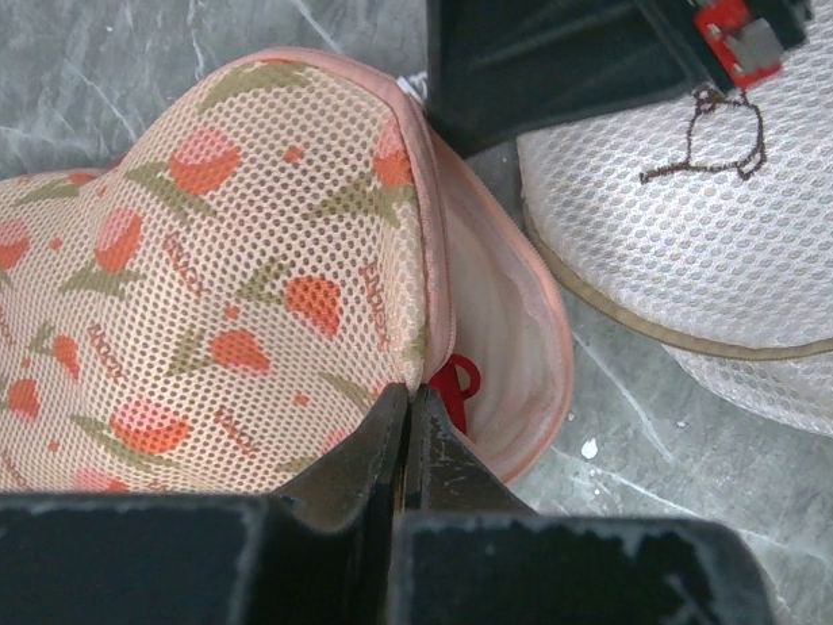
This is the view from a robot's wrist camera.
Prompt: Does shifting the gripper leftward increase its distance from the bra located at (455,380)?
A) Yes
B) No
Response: A) Yes

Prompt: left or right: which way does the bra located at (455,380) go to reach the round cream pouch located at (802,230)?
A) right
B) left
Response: A) right

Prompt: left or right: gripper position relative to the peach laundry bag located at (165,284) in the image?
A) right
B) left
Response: A) right

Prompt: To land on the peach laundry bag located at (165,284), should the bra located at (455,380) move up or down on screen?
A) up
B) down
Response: A) up

